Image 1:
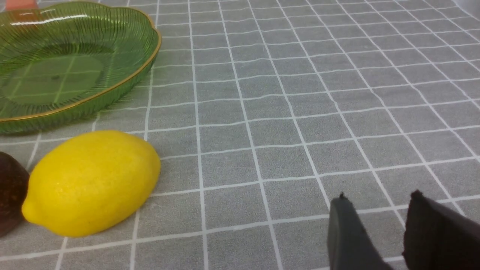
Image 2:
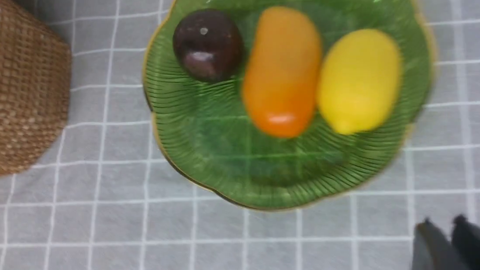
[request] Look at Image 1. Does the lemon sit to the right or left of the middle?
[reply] left
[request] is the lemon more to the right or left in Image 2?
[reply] right
